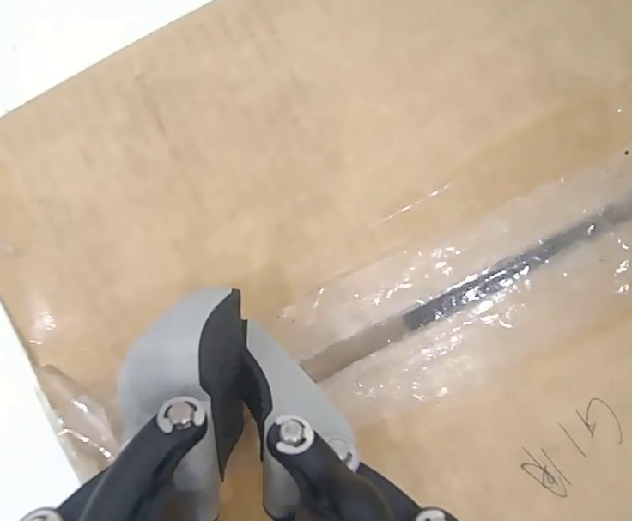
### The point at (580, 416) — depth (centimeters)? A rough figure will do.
14 centimeters

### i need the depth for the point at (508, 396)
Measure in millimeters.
134 millimeters

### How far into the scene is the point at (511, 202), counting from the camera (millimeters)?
148 millimeters

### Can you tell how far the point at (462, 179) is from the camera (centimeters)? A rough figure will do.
15 centimeters

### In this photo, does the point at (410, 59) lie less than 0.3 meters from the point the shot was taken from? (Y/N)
Y

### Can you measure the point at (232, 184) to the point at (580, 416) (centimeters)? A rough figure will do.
13 centimeters

